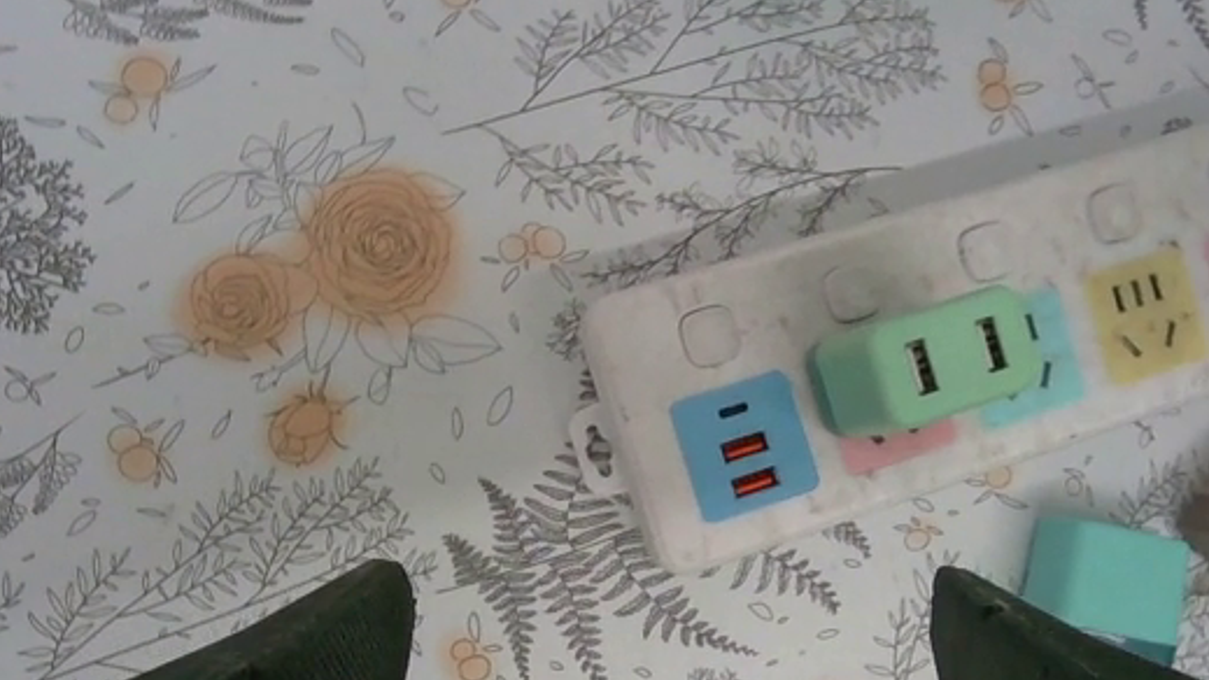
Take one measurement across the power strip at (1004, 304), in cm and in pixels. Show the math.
Real span: about 7.5 cm
Edge pixels: (973, 194), (1046, 450)
Span in pixels = sqrt((1046 - 973)^2 + (450 - 194)^2) = 266 px
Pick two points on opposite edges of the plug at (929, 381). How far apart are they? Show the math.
Real span: about 2.5 cm
Edge pixels: (909, 313), (940, 418)
Span in pixels = sqrt((940 - 909)^2 + (418 - 313)^2) = 109 px
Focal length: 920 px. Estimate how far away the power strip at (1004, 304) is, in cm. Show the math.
Distance from the camera = focal length * real span / span in pixels = 920 * 7.5 / 266 = 25.9 cm
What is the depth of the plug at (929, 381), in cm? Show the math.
Distance from the camera = focal length * real span / span in pixels = 920 * 2.5 / 109 = 21.1 cm
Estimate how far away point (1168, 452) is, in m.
0.30
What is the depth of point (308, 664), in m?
0.11
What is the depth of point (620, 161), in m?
0.27
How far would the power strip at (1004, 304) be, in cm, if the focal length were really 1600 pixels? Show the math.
Distance from the camera = focal length * real span / span in pixels = 1600 * 7.5 / 266 = 45.1 cm
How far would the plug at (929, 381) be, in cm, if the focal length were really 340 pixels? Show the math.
Distance from the camera = focal length * real span / span in pixels = 340 * 2.5 / 109 = 7.8 cm
